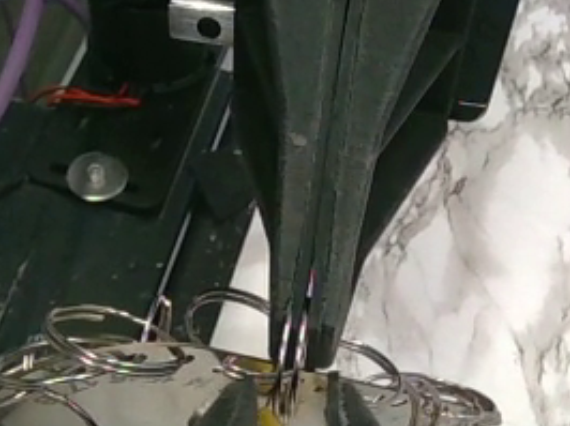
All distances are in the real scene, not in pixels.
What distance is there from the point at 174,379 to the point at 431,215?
1.029ft

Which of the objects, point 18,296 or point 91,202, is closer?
point 18,296

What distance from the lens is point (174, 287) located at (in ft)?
1.34

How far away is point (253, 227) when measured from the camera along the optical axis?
42.9 cm

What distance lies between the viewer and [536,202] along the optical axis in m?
0.46

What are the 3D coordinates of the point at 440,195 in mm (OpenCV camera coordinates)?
(84, -9, 454)

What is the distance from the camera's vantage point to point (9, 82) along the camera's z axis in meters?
0.35

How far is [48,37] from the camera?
19.23 inches

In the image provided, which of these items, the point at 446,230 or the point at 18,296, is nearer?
the point at 18,296

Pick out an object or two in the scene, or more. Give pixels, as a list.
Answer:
- pinched ring [305, 335]

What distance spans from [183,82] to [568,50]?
24.5cm

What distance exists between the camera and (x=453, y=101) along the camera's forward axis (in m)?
0.20

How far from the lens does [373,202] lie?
0.18m

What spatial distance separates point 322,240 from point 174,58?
12.60 inches

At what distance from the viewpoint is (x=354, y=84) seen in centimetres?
14.6

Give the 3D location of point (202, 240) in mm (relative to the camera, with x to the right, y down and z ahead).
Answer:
(-41, 15, 426)

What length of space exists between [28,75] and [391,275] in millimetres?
224

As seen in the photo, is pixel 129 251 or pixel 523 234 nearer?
pixel 129 251
